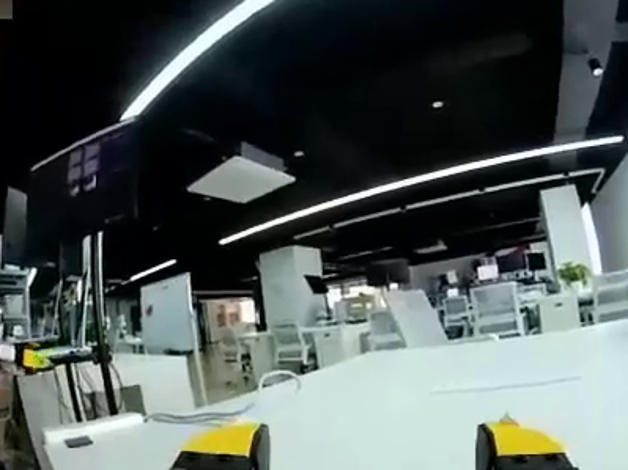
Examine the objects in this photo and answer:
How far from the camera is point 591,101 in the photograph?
2481 millimetres

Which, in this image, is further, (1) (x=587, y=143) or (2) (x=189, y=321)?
(1) (x=587, y=143)

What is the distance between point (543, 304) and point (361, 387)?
2674 millimetres

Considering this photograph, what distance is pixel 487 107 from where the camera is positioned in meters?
3.010

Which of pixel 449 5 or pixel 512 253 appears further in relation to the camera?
pixel 512 253

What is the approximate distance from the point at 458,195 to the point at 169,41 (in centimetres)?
437.6

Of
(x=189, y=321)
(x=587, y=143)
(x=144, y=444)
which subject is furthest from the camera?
(x=587, y=143)

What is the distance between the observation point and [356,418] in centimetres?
46.3

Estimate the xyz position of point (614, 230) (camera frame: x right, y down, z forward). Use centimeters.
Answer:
(485.3, -27.0, 378.7)

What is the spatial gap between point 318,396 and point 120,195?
828mm

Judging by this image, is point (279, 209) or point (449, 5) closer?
point (449, 5)

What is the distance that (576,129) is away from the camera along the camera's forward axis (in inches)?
121.70

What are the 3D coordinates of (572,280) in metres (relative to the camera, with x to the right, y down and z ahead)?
(2.746, 0.419, 2.748)

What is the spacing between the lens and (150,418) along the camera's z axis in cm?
53.5

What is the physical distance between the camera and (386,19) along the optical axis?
2.021 meters

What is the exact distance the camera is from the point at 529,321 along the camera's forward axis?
8.667ft

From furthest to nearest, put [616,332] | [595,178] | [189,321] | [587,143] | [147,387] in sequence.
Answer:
[595,178]
[587,143]
[189,321]
[147,387]
[616,332]

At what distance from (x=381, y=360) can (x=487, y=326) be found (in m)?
2.252

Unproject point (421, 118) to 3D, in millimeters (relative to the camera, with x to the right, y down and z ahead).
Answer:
(1096, -1283, 3287)

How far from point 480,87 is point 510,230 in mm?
2998

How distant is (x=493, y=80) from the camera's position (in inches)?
101.86

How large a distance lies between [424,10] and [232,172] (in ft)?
8.028

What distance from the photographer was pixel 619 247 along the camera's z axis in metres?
3.664
